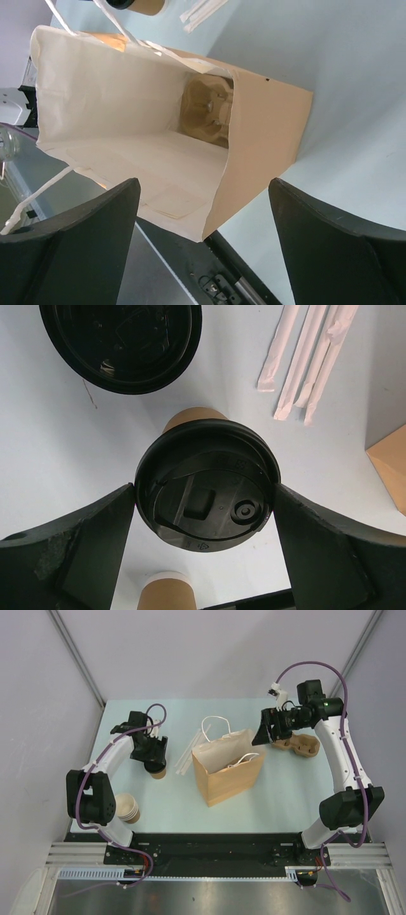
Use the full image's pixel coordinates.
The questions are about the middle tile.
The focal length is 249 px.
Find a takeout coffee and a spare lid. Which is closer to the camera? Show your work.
Takeout coffee: at (209, 510), depth: about 13.9 cm
Spare lid: at (121, 343), depth: about 16.2 cm
Depths: 13.9 < 16.2
Answer: takeout coffee
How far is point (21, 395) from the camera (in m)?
0.20
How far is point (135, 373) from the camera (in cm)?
16.5
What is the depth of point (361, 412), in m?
0.24
